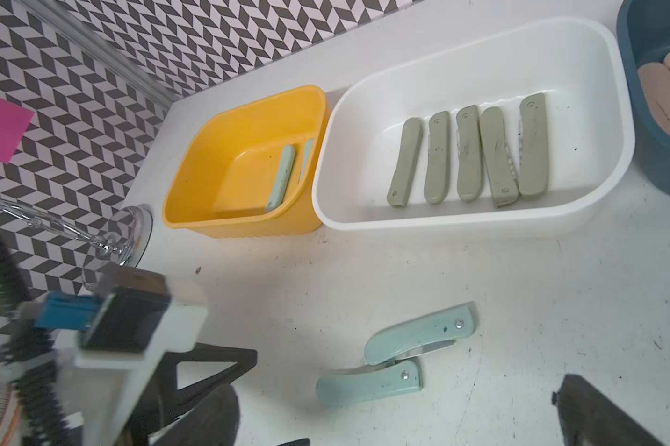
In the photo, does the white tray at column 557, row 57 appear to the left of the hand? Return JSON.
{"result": false}

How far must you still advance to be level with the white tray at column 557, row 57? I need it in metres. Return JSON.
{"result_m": 0.235}

